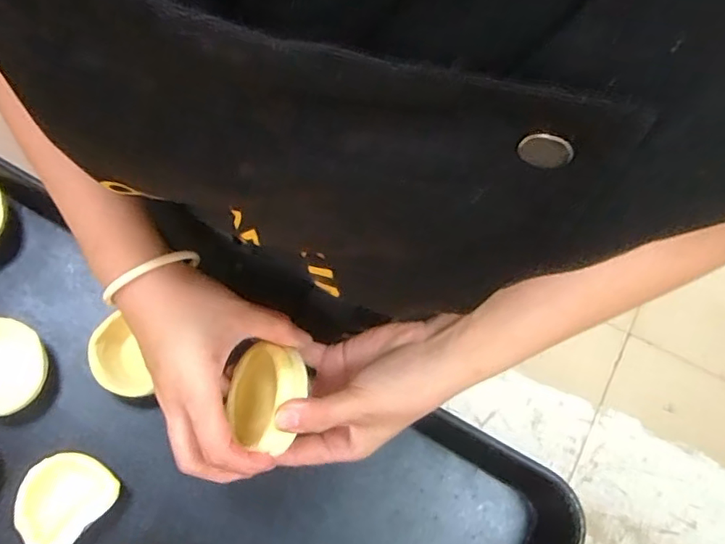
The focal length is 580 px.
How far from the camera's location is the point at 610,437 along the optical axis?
139.3 centimetres

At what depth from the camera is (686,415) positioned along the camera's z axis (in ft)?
4.725

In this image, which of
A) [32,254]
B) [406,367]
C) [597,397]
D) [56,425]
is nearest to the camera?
[406,367]

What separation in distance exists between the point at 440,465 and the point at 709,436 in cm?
124.2

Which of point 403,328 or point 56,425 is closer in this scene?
point 403,328

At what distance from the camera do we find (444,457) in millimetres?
444

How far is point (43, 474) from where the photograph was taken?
1.210ft

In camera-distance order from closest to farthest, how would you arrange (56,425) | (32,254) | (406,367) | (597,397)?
(406,367) < (56,425) < (32,254) < (597,397)

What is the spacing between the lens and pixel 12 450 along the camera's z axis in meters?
0.389

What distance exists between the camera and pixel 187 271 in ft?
1.056

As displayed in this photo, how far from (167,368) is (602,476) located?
1303mm

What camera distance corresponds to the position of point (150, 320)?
307 millimetres

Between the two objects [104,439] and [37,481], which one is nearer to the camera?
[37,481]

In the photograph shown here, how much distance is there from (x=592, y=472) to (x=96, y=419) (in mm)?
1243

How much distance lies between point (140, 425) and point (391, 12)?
0.370 m

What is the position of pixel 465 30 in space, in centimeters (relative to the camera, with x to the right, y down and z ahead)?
(2.2, -5.5, 14.5)

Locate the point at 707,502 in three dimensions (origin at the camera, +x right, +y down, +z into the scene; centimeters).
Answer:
(74.5, 51.7, 137.8)

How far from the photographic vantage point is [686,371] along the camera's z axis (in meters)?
1.480

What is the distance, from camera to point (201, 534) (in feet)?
1.310

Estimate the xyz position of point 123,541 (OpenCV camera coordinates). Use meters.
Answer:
(-0.174, 0.197, 0.384)

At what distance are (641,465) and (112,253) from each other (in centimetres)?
139.9

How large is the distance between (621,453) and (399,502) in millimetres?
1136
